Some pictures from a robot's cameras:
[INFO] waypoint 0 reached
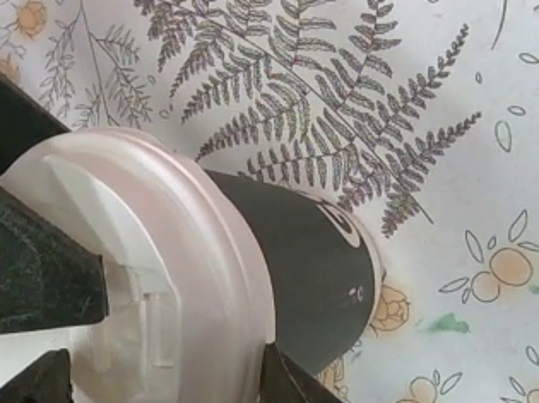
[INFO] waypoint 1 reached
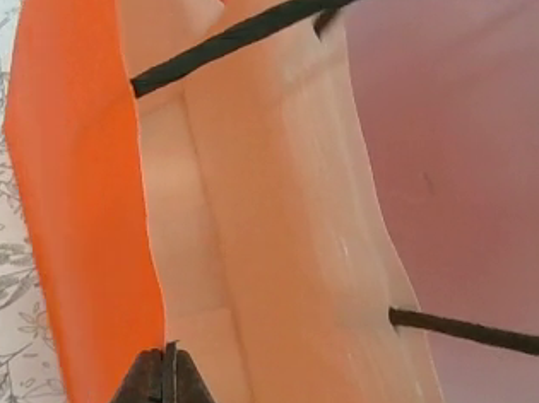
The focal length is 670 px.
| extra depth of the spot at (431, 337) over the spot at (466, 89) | 2.1in. |
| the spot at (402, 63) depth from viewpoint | 12.1in. |
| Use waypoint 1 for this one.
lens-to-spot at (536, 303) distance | 10.6in. |
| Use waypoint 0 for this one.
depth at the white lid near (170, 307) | 5.3in. |
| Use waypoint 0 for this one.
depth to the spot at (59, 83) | 12.6in. |
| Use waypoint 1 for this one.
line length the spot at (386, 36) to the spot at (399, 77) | 0.8in. |
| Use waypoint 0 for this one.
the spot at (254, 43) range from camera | 10.6in. |
